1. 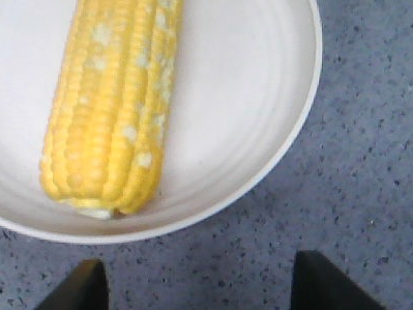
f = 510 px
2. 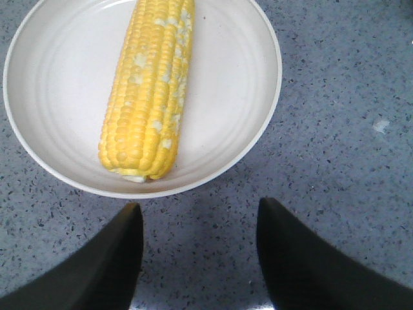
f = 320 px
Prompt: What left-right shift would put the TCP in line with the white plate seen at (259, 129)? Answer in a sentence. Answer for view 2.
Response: Relative to the jaws, the side-to-side position of the white plate seen at (259, 129) is 4.0 centimeters right.

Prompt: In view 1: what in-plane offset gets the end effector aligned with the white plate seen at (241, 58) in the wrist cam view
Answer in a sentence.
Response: The in-plane displacement between the gripper axis and the white plate seen at (241, 58) amounts to 2.4 centimeters right and 2.6 centimeters up.

